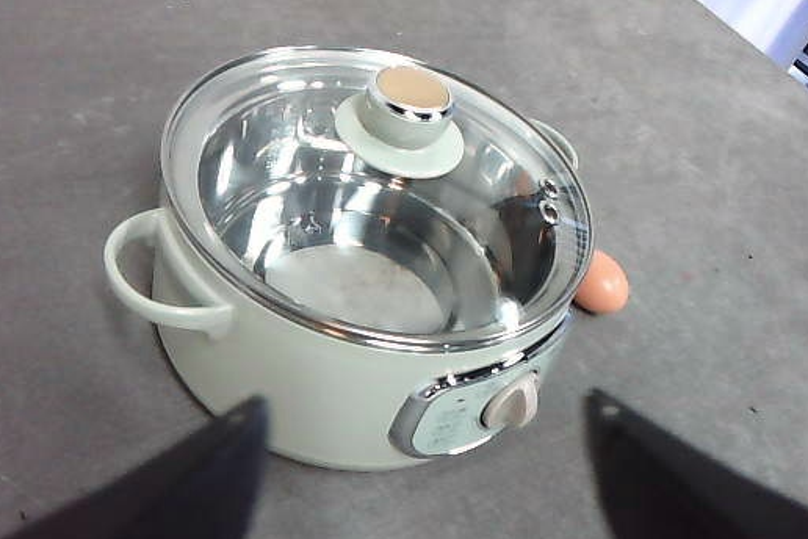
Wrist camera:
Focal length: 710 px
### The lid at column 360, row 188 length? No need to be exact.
232 mm

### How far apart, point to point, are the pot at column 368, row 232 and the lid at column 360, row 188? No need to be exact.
36 mm

